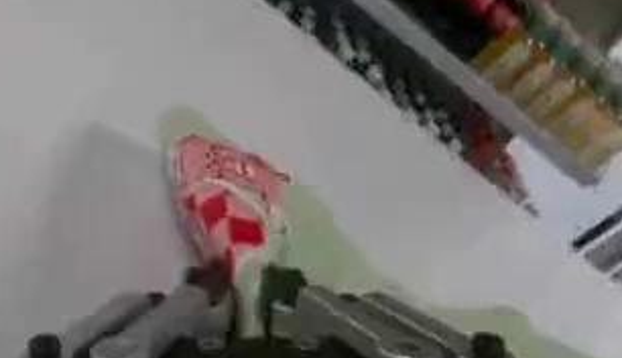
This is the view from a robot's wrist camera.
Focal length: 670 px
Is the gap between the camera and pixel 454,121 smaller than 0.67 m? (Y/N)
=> N
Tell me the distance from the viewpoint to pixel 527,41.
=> 1.421 m
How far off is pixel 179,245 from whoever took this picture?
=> 0.277 m
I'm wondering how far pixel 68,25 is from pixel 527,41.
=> 1.257 m
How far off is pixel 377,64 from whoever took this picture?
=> 1.523 m
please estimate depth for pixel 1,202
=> 0.217 m
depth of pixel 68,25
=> 0.310 m
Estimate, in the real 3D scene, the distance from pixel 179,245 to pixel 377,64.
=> 1.293 m
